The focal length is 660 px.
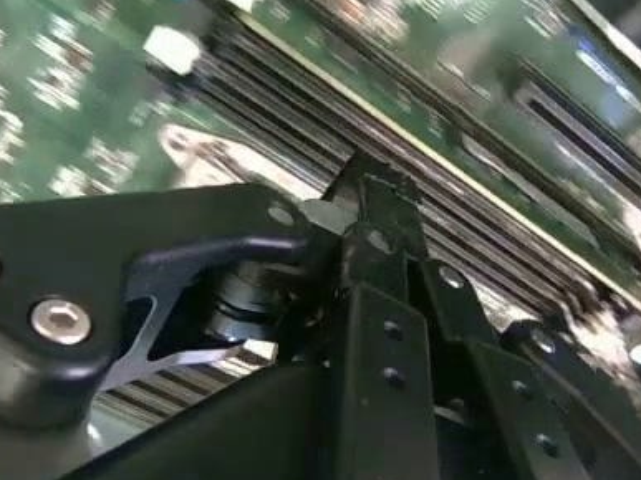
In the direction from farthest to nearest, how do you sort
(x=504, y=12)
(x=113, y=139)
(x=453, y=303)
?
(x=113, y=139) > (x=504, y=12) > (x=453, y=303)

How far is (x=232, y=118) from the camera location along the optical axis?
172mm

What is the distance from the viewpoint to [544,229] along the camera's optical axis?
18.8 cm

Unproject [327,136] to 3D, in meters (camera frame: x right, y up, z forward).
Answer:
(0.002, 0.028, 0.176)

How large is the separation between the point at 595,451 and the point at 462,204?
96 mm

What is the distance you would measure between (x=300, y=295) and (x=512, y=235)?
100 mm

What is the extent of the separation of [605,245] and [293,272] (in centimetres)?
12.4

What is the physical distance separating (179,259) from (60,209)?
18 millimetres

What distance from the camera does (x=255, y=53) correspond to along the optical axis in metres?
0.161

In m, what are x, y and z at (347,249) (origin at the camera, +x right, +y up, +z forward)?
(0.005, -0.002, 0.119)

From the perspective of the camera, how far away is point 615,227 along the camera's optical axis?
0.194 m

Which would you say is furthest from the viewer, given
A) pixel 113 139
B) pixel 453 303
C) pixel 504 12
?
pixel 113 139

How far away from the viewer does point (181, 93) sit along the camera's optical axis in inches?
6.20

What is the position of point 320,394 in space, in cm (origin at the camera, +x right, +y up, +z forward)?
(0.0, -2.0, 8.6)

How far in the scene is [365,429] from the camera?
2.92 inches

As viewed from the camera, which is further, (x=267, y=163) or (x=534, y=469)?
(x=267, y=163)

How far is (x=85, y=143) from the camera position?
0.592ft

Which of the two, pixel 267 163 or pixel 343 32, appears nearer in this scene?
pixel 343 32

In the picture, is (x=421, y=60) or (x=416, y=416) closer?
(x=416, y=416)

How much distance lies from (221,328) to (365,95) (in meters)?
0.080

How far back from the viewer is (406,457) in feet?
0.241

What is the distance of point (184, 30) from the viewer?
0.474 feet

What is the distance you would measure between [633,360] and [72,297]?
0.196 meters
